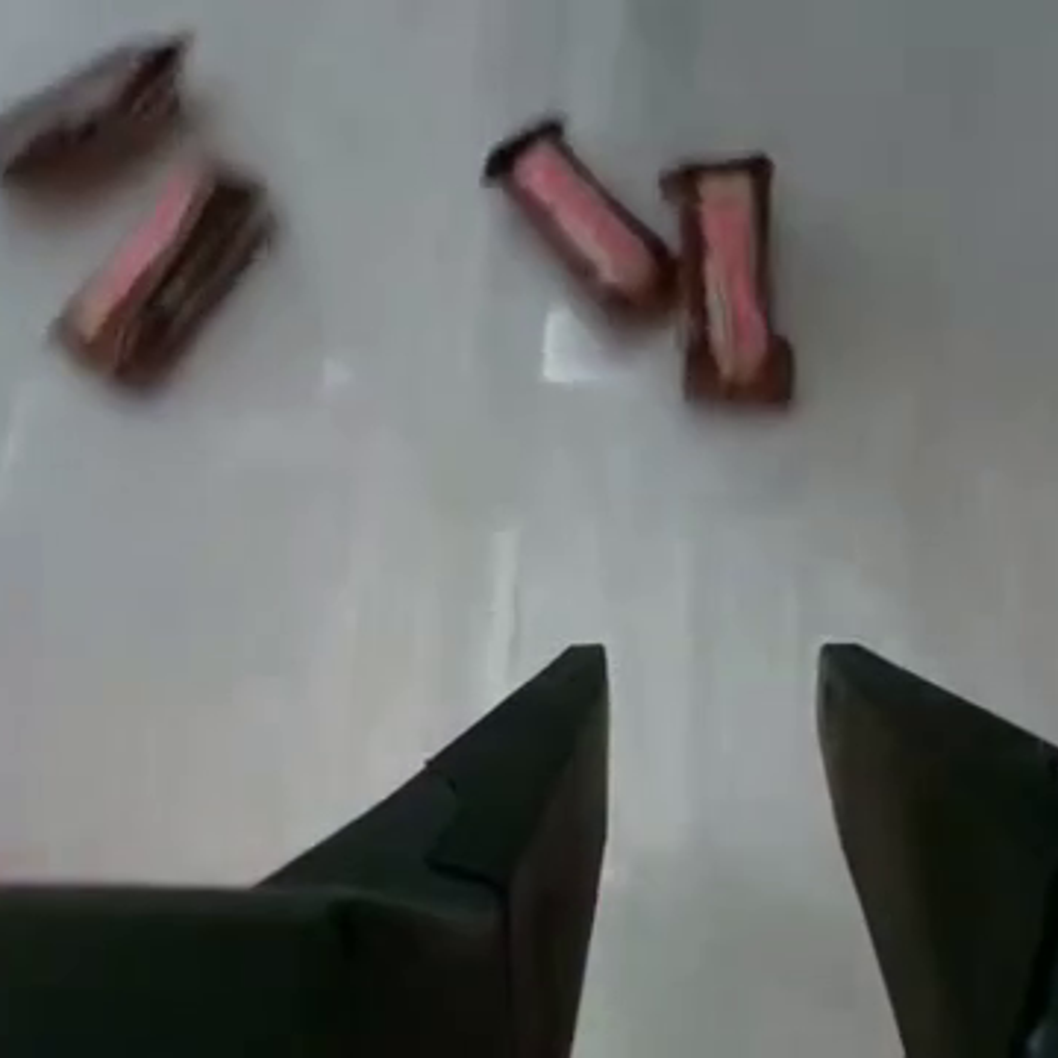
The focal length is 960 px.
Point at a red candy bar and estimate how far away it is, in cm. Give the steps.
Location: (609, 248)
Opposite edges: (511, 139), (665, 301)
Size in pixels = √((665 − 511)² + (301 − 139)²) = 224 px
Physical size ≈ 8.5 cm
Depth = focal length × physical size / size in pixels = 960 × 8.5 / 224 = 36.4 cm
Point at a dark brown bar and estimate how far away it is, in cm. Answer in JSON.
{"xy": [107, 107], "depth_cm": 35.6}
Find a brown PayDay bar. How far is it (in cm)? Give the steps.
Location: (742, 362)
Opposite edges: (679, 290), (767, 280)
Size in pixels = √((767 − 679)² + (290 − 280)²) = 89 px
Physical size ≈ 3.0 cm
Depth = focal length × physical size / size in pixels = 960 × 3.0 / 89 = 32.4 cm
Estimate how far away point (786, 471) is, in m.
0.320
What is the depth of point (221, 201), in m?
0.344
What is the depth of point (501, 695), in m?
0.298
